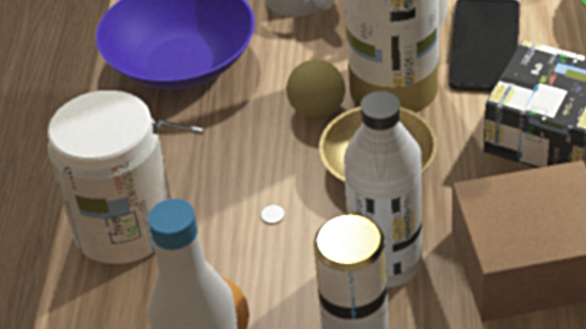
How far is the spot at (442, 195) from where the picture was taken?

1.145 metres

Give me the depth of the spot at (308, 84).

1.188 metres

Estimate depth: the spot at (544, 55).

1.172 metres

